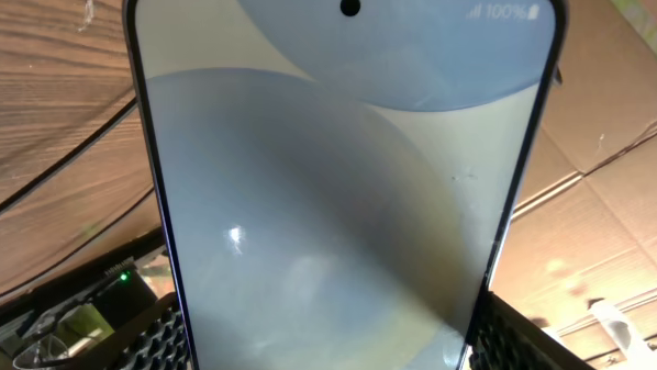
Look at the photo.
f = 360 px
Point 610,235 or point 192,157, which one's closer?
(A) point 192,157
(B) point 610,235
(A) point 192,157

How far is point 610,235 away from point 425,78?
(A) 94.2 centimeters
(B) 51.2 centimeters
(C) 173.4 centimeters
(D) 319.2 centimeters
(A) 94.2 centimeters

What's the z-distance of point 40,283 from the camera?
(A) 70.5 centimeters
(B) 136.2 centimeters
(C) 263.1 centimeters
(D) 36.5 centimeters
(D) 36.5 centimeters

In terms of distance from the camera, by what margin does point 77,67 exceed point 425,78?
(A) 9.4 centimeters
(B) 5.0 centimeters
(A) 9.4 centimeters

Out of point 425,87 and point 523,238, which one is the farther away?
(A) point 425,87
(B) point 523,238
(B) point 523,238

